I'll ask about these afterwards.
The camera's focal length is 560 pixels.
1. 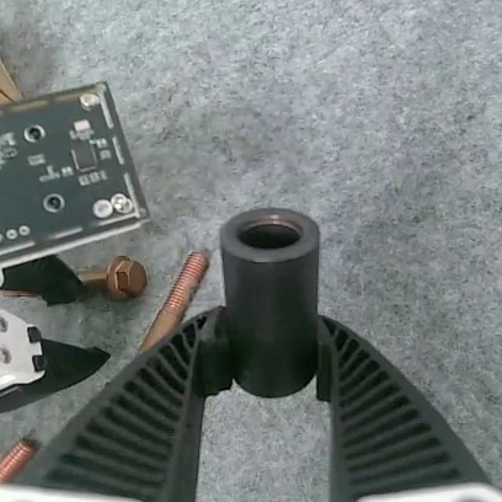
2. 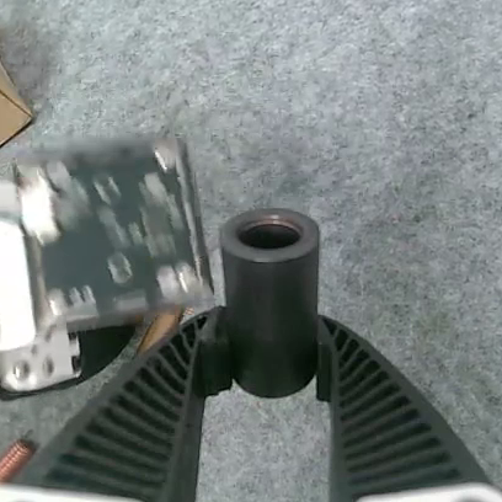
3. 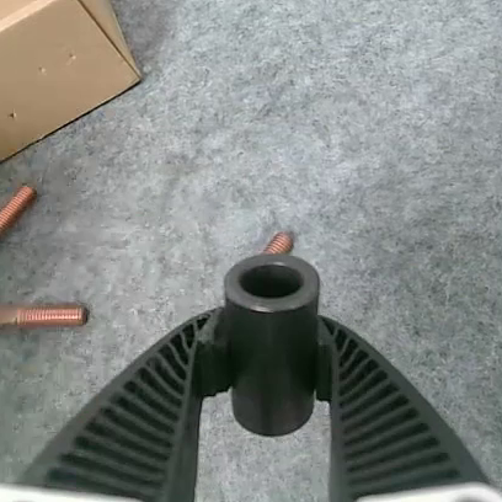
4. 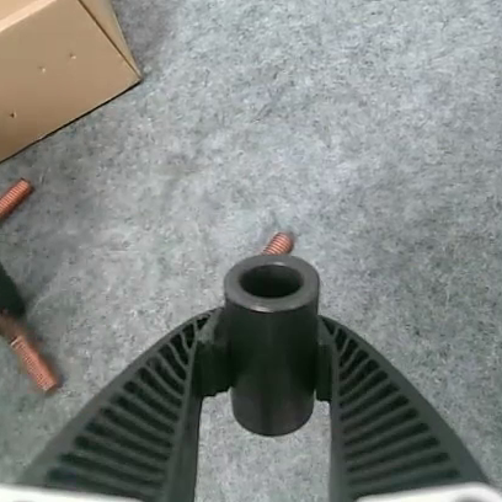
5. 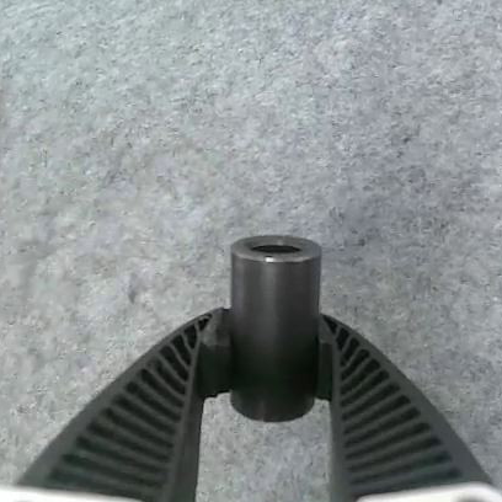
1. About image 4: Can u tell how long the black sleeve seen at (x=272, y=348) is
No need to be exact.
Probably 4 cm.
